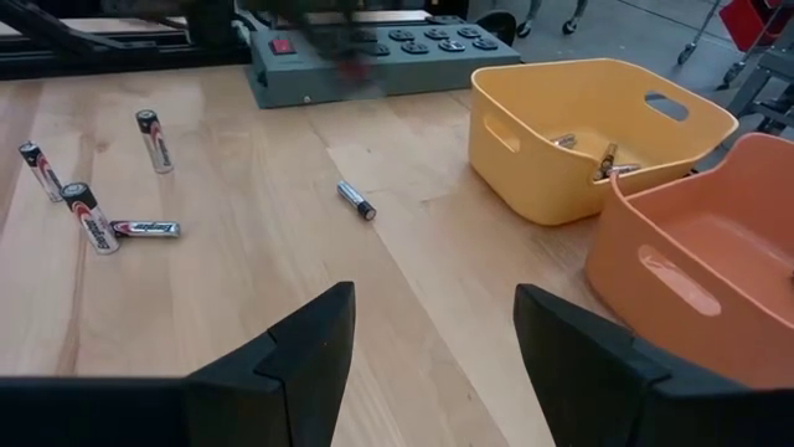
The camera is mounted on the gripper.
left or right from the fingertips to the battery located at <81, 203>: Left
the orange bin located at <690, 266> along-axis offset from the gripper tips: 3.2 inches
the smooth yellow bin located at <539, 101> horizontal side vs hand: Right
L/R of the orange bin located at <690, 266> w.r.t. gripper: Right
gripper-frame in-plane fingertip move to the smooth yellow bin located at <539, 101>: Right by 4.9 inches and up by 1.2 inches
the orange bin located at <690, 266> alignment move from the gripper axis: Right by 5.2 inches and down by 1.3 inches
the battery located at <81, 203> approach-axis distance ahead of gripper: 4.8 inches
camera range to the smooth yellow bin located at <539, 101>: 15.5 inches
